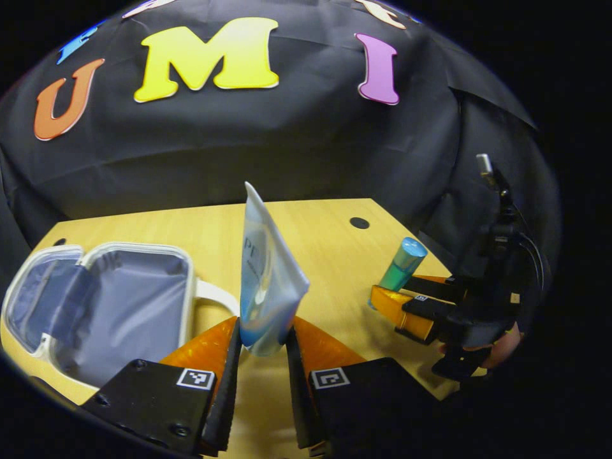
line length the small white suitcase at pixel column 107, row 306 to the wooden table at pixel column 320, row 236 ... 0.450 m
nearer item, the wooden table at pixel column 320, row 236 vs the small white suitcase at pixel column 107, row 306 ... the small white suitcase
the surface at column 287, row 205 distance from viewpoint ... 0.545 m
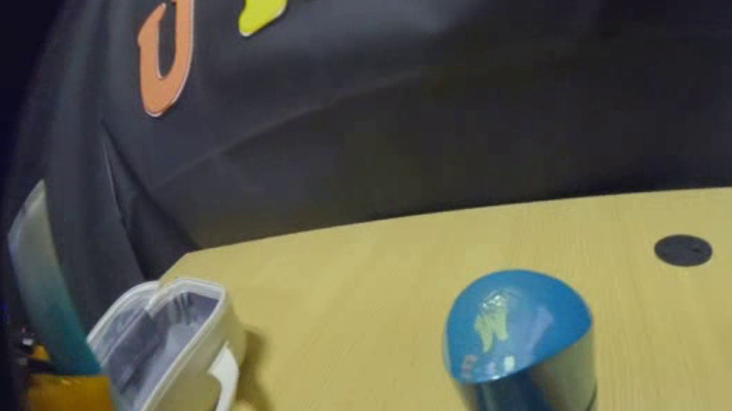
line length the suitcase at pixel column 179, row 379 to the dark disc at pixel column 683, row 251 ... 0.486 m
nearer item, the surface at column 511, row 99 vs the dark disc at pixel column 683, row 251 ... the dark disc at pixel column 683, row 251
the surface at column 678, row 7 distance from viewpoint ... 0.423 m
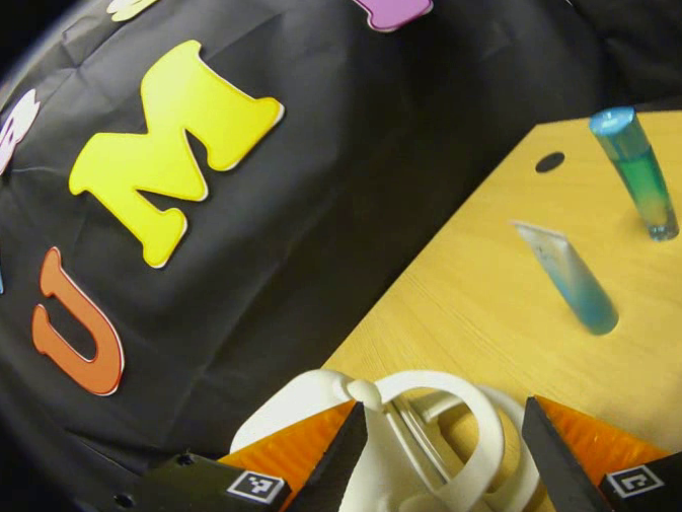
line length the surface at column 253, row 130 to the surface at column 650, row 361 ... 0.520 m
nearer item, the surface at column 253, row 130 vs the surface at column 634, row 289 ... the surface at column 634, row 289
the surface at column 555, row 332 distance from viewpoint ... 0.235 m
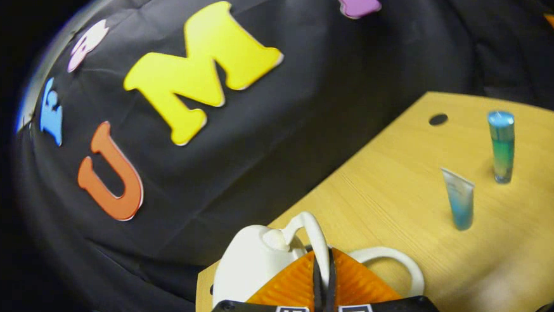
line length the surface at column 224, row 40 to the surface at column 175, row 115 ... 0.181 m
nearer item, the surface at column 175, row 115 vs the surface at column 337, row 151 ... the surface at column 175, row 115
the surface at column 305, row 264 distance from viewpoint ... 0.110 m
